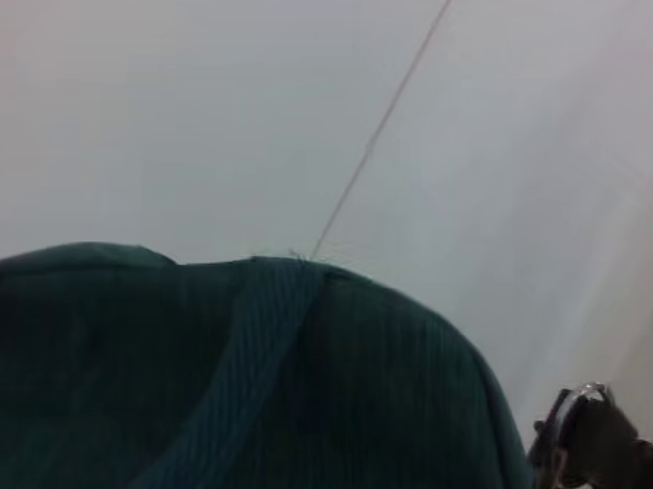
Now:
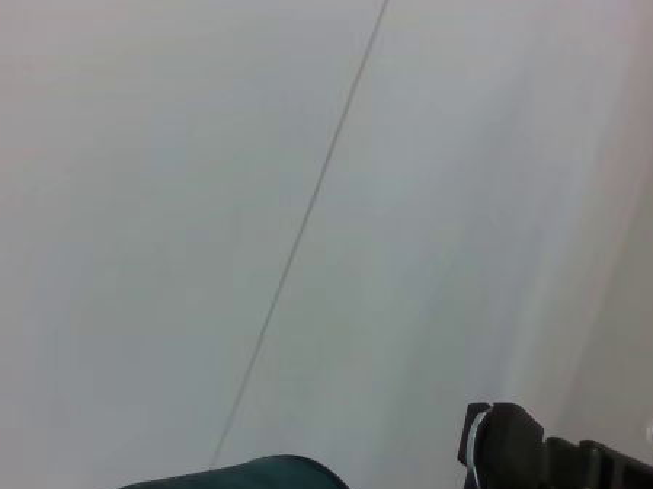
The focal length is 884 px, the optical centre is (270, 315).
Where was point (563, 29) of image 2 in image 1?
[642, 19]
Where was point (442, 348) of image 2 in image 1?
[482, 323]
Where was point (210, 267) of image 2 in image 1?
[262, 193]
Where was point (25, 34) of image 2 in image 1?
out of view
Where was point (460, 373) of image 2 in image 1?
[496, 352]
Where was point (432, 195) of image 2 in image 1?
[490, 164]
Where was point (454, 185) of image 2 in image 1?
[513, 158]
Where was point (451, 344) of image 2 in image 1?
[491, 321]
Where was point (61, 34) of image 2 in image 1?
out of view
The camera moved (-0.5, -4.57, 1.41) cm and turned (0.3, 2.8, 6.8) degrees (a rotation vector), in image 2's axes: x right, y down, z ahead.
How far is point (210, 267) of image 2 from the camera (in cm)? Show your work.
Same point in image 1: (262, 193)
Lens distortion: small
Corrected for the turn = (262, 193) rotated by (-0.3, -2.8, -6.8) degrees = (205, 202)
Disparity in y = 202 − 267 = -65 px
Pixels from centre = 202 − 315 = -113 px
Depth = (focal length × move down − pixels from centre × move ahead) / disparity = (884 × (-4.57) − (-113) × 1.41) / (-65) = (-4039.88 − (-159.33)) / (-65) = -3880.55 / (-65) = 59.7 cm
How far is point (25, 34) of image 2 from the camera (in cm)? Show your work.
Same point in image 1: out of view, so can't triangulate
Depth by eye ≈ 43.9 cm
